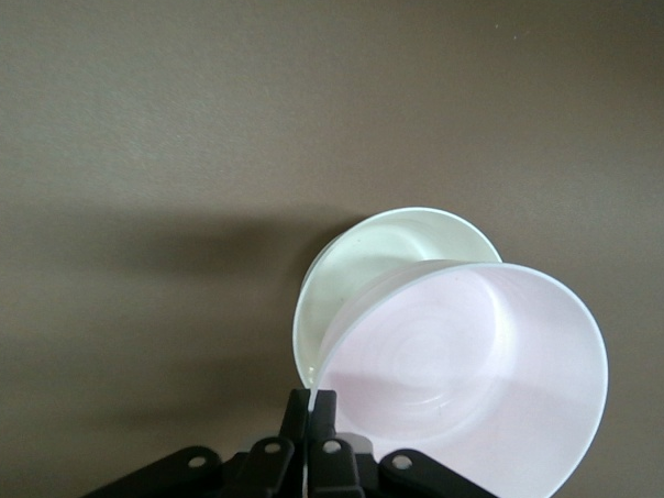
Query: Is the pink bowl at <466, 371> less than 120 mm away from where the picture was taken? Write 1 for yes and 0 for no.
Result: 0
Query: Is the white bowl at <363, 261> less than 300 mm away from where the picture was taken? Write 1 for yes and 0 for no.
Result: 1
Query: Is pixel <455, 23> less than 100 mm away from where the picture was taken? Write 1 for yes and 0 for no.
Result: 0
